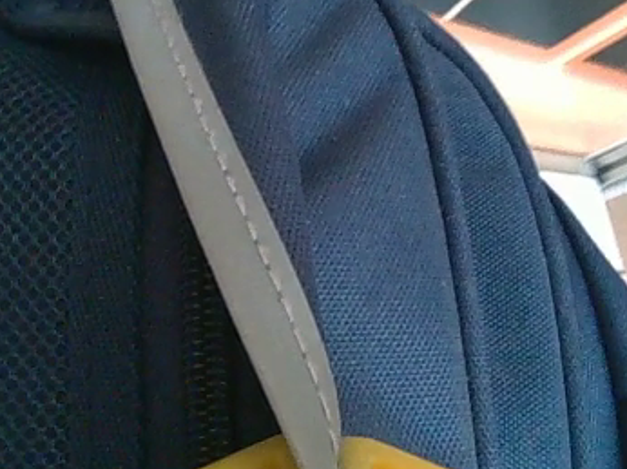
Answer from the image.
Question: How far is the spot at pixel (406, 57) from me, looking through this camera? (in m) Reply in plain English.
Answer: About 0.126m.

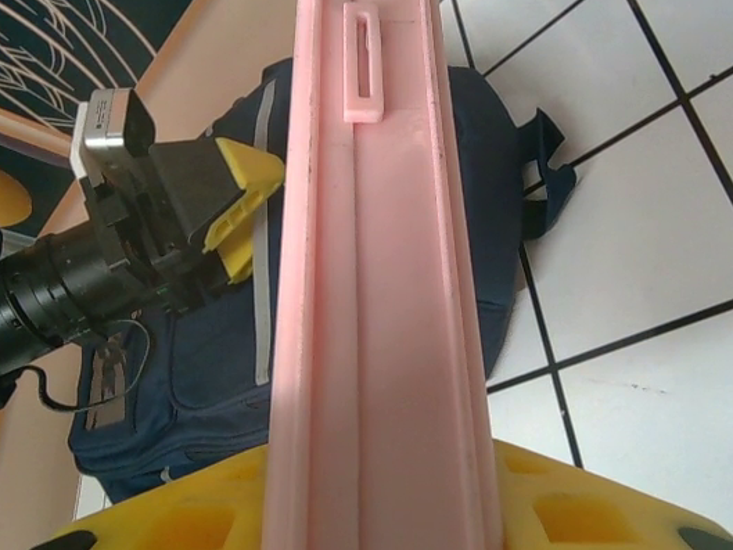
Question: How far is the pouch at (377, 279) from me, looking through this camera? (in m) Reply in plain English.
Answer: About 0.074m.

